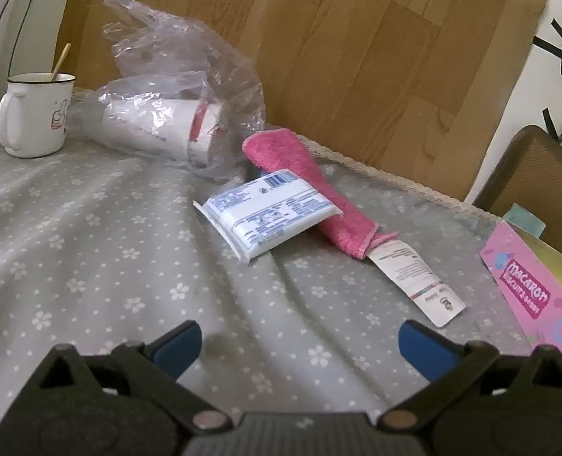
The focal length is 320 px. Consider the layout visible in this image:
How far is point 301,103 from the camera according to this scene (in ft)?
1.427

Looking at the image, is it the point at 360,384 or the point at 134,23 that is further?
the point at 134,23

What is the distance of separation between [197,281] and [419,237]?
12.69 inches

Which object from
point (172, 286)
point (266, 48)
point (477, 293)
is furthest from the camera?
point (266, 48)

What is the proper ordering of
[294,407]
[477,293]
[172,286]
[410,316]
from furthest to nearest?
[477,293] → [410,316] → [172,286] → [294,407]

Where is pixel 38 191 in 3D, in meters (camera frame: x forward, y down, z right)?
(0.211, -0.034, -0.203)

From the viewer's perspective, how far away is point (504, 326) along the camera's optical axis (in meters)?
0.265

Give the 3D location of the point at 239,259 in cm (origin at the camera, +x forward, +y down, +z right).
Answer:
(22.4, 2.2, -2.9)

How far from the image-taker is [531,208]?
47.7 cm

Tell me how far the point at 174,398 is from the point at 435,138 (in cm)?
50.9

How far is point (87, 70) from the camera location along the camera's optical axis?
395mm

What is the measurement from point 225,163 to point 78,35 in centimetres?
35.5

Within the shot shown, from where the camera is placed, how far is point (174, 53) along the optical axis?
0.341 metres

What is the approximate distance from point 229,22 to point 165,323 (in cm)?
39.8

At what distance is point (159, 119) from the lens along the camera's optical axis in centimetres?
32.6

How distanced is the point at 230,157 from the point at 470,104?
0.381m

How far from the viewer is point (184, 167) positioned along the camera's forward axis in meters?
0.336

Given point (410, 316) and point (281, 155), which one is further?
point (281, 155)

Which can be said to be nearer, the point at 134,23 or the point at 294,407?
the point at 294,407

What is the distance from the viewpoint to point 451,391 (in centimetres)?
6.3

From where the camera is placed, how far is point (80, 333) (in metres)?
0.130

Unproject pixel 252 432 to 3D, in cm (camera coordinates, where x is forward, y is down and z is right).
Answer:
(5.3, 4.0, -0.6)

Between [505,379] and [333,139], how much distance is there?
1.410ft
